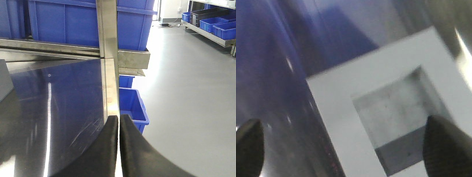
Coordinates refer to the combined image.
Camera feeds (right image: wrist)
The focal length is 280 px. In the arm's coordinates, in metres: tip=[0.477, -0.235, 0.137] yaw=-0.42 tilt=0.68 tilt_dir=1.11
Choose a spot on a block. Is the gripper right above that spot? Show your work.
Block: at (339, 112)
Going straight down, the gripper lands at: (341, 142)
Error right in the image ≈ -0.001 m
Error up in the image ≈ 0.017 m
Image right, in the arm's axes = (cos(yaw), sin(yaw)) = (cos(-0.42), sin(-0.42)) = (0.913, -0.408)
Image up, in the arm's axes = (-sin(yaw), cos(yaw)) = (0.408, 0.913)
Move = error right × image right + error up × image up = -0.001 × (0.913, -0.408) + 0.017 × (0.408, 0.913) = (0.006, 0.016) m
Goal = tip + move = (0.477, -0.235) + (0.006, 0.016) = (0.483, -0.219) m
Length of the move = √(0.006² + 0.016²) = 0.017 m
Lined up (within 0.02 m)? 0.017 < 0.02, so yes
